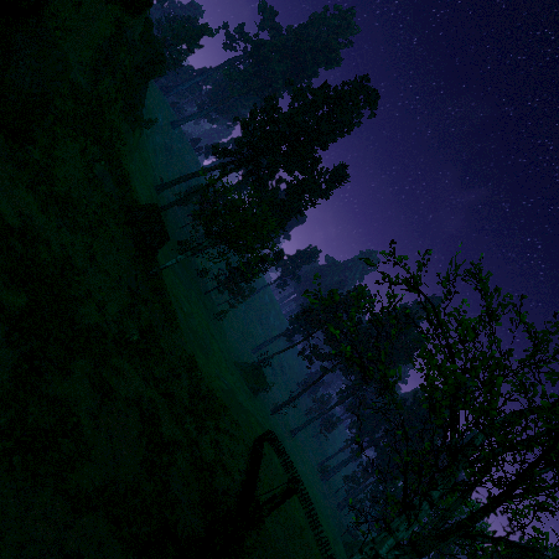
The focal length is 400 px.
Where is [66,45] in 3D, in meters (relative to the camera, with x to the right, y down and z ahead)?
(-12.10, -13.52, 23.35)

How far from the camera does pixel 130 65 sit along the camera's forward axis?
33.8 metres

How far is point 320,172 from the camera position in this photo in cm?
6886

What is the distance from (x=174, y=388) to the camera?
24.1 m

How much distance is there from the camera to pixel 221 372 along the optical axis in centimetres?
4893

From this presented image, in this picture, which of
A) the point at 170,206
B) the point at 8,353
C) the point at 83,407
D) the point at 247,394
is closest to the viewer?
the point at 8,353

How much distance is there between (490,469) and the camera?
34.3ft

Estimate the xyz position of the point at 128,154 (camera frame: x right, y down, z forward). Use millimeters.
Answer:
(-13512, -11478, 36970)

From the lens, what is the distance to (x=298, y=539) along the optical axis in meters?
43.2

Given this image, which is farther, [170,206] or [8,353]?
[170,206]

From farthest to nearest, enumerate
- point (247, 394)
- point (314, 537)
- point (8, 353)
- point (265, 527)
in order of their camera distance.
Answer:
point (247, 394) → point (314, 537) → point (265, 527) → point (8, 353)

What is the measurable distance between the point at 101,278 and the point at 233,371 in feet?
150

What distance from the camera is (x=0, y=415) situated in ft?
36.0

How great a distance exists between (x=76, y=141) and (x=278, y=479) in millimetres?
36373

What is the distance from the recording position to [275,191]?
65776 mm

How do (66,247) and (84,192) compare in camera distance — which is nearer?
(66,247)

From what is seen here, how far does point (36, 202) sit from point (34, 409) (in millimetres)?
9856

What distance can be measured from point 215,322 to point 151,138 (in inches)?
1533

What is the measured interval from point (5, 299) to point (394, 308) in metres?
11.6

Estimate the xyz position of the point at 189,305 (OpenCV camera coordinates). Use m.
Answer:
(-10.82, 3.01, 50.50)

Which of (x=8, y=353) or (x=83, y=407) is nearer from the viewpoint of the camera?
(x=8, y=353)

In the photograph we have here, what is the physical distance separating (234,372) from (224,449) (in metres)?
36.3

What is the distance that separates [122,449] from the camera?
48.4 ft
